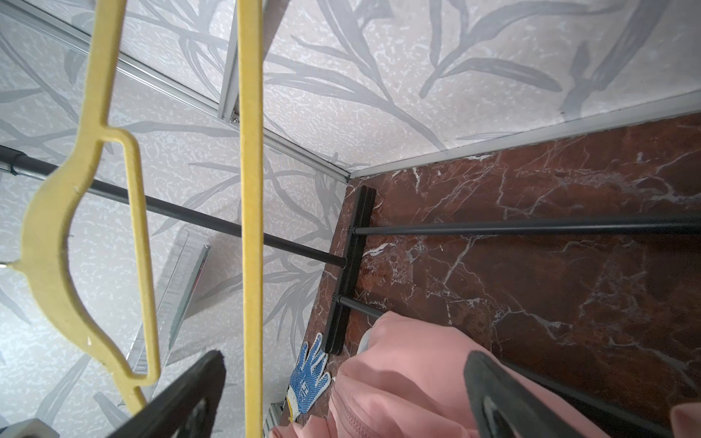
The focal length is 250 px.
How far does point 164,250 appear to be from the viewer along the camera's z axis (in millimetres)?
626

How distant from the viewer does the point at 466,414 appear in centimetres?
18.2

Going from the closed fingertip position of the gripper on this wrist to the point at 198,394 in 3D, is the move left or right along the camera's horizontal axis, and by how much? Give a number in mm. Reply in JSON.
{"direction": "left", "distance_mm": 46}

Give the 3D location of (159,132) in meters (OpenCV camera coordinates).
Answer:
(-0.453, -0.201, 0.609)

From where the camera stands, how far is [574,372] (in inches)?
9.77

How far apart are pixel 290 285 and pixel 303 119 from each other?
1.547ft

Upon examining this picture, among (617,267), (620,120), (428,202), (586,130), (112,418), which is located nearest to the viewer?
(617,267)

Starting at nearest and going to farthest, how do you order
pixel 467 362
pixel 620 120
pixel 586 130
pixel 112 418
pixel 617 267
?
pixel 467 362, pixel 617 267, pixel 620 120, pixel 586 130, pixel 112 418

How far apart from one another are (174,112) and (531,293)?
80.2 centimetres

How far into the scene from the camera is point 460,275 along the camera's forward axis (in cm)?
37.9

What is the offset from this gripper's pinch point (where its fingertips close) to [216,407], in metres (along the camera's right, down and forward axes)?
(-0.046, 0.013, -0.006)

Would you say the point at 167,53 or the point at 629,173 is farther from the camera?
the point at 167,53

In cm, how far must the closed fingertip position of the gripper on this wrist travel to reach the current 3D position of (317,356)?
59.3

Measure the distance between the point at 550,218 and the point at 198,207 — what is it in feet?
2.404

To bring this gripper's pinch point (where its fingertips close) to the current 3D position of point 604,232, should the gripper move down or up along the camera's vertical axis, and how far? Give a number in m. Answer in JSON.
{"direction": "up", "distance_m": 0.039}

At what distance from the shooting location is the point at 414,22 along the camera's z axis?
0.283 m

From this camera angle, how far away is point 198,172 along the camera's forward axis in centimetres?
65.3

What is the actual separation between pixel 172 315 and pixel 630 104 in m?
0.835

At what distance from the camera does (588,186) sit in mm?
282

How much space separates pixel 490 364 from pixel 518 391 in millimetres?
11

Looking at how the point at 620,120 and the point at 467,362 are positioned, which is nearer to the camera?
the point at 467,362

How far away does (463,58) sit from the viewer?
305mm

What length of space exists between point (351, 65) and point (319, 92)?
107mm

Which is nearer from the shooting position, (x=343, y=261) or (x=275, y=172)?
(x=343, y=261)

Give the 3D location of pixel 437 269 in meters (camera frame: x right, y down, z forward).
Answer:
(0.161, 0.079, 0.418)

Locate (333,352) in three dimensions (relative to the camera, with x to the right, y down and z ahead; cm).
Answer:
(-2.0, 28.3, 56.3)

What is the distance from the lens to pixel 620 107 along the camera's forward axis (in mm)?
291
